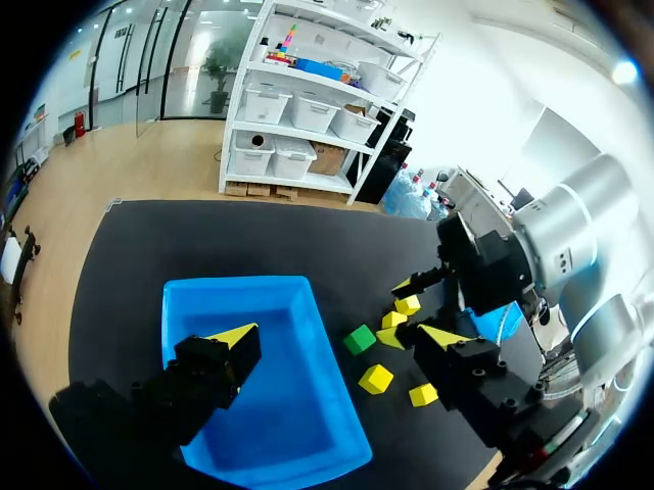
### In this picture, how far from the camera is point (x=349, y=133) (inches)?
~54.6 inches

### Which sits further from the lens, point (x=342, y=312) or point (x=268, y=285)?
Point (x=342, y=312)

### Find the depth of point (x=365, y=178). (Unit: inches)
~68.0 inches

